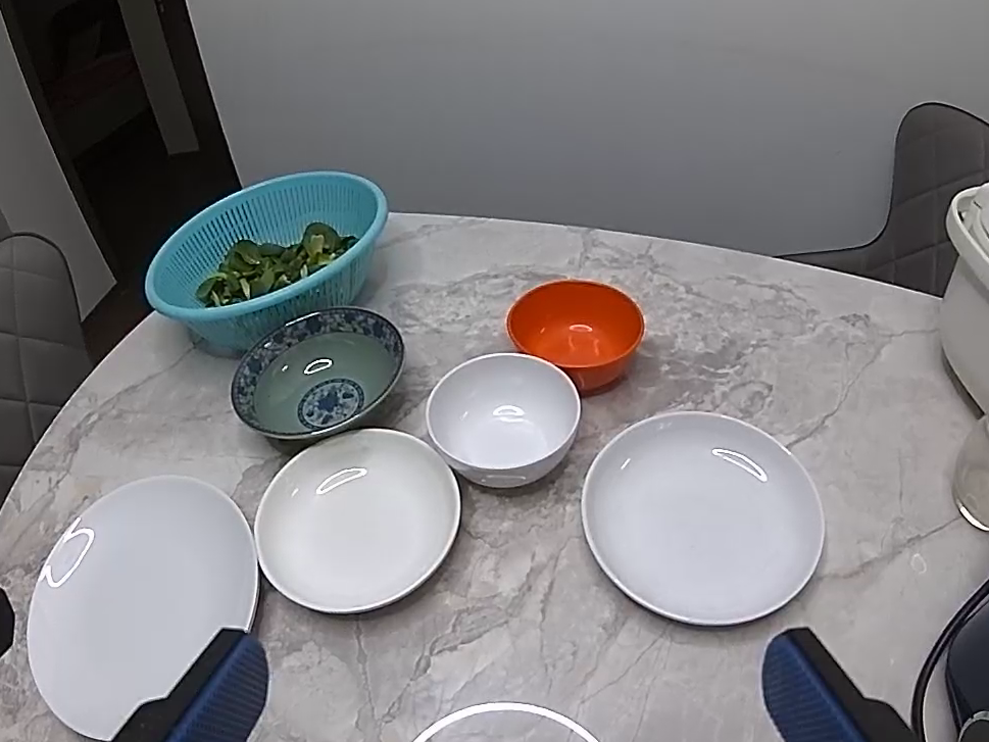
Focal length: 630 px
When the white plate seen at (700, 512) is dragged toward the photo's centre, which side of it trails, right or left?
right
Left or right: which direction should I push the white plate seen at (700, 512) to close its gap with the photo's centre line?
left
If a hook dragged the grey bowl seen at (326, 369) horizontally until it lined up with the picture's centre, would it move left or right?
right
If someone looks at this photo as it is, which side, right or left, should they search for the grey bowl seen at (326, 369)?
left
